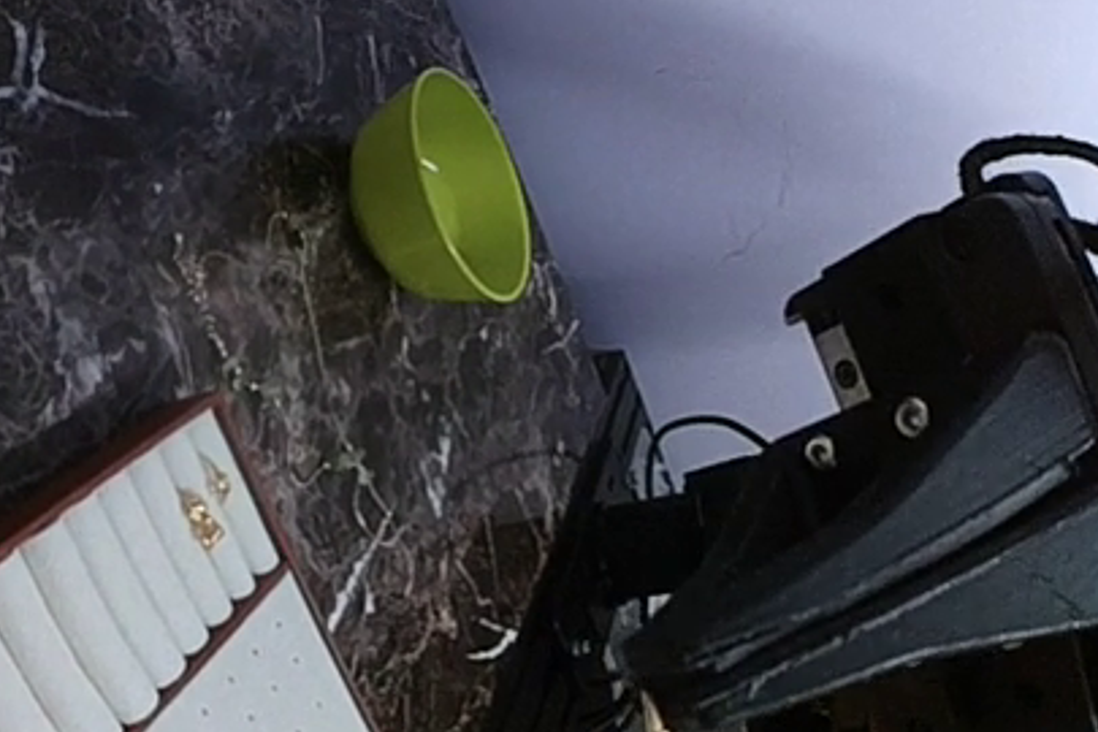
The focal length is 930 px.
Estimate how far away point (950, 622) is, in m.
0.107
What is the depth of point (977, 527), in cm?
11.2
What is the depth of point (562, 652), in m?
0.509
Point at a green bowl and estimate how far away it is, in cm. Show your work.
Position in the image: (443, 234)
Edge pixels: (397, 97), (478, 298)
Apparent size = √((478 − 397)² + (298 − 97)²) = 217 px
Physical size ≈ 9.4 cm
Distance from the camera = focal length × physical size ÷ apparent size = 930 × 9.4 ÷ 217 = 40.3 cm
